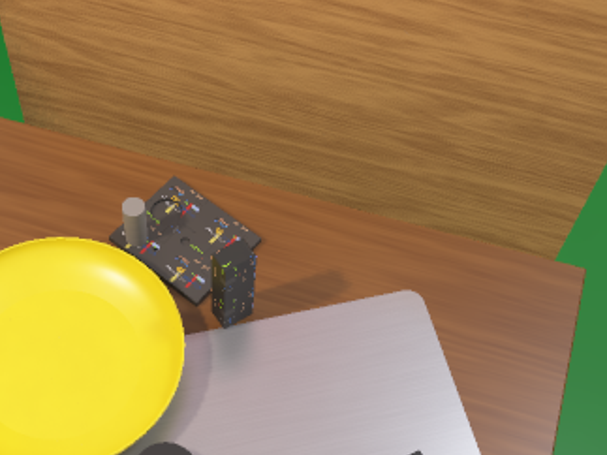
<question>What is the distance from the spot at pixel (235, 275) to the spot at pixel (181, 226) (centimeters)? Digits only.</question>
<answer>14.7</answer>
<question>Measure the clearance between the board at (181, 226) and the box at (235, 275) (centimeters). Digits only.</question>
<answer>1.5</answer>
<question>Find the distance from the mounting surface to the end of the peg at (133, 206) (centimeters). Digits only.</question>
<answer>5.4</answer>
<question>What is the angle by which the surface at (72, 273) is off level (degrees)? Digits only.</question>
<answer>22</answer>
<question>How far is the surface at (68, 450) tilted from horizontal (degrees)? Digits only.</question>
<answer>21</answer>
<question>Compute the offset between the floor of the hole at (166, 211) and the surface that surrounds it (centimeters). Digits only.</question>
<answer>0.4</answer>
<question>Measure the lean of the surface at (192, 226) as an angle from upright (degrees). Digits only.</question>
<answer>89</answer>
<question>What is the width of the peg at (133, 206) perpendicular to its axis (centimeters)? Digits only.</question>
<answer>2.2</answer>
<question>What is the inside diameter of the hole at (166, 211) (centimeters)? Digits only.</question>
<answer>3.3</answer>
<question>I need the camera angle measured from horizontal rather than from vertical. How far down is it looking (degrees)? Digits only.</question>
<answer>57</answer>
